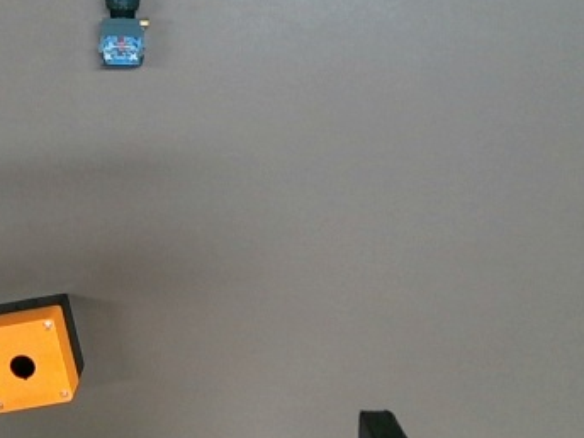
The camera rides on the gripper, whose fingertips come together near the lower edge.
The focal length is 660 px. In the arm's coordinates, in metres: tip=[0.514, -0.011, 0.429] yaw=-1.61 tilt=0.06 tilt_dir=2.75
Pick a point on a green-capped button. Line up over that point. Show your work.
Green-capped button: at (121, 21)
Spot straight below the gripper: (202, 166)
Error right in the image: about -0.066 m
Error up in the image: about 0.129 m
Image right, in the arm's axes = (cos(yaw), sin(yaw)) = (cos(-1.61), sin(-1.61)) = (-0.039, -0.999)
Image up, in the arm's axes = (-sin(yaw), cos(yaw)) = (0.999, -0.039)
Move = error right * image right + error up * image up = -0.066 * (-0.039, -0.999) + 0.129 * (0.999, -0.039) = (0.131, 0.061) m
Target = tip + move = (0.514, -0.011) + (0.131, 0.061) = (0.645, 0.050) m
Distance to move = sqrt(0.131^2 + 0.061^2) = 0.145 m
Already lined up (within 0.02 m)? 0.145 >= 0.02, so no
